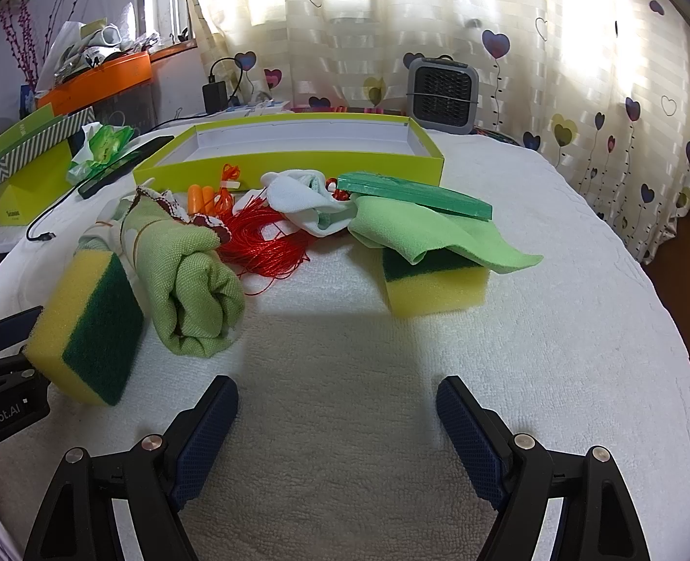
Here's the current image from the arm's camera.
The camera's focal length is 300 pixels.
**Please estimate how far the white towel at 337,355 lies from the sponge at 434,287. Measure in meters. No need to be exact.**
0.05m

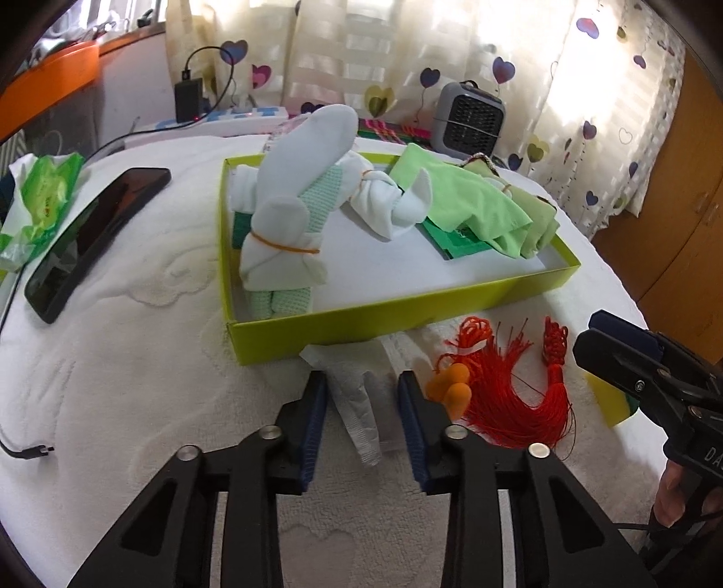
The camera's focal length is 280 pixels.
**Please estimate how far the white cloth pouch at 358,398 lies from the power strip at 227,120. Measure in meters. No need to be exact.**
0.39m

